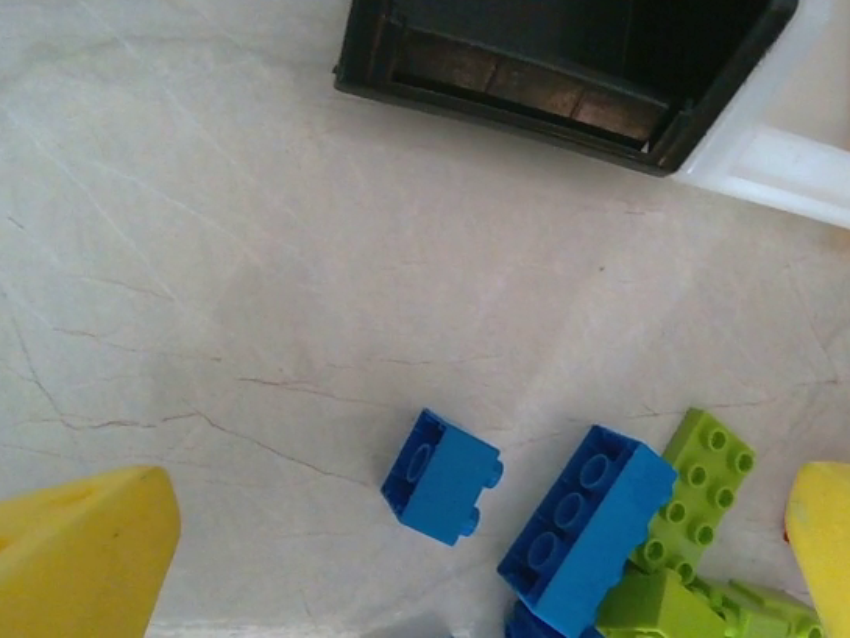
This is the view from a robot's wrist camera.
If you compare the green brick @ x=707, y=490 and the blue brick @ x=588, y=526, the one nearest the gripper jaws is the blue brick.
Depth aside, aligning with the black bin @ x=501, y=85 needs a move of 0.7 cm to the right and 4.0 cm up.
The forward offset of the black bin @ x=501, y=85 from the gripper's fingertips along the tool axis is 12.5 cm.
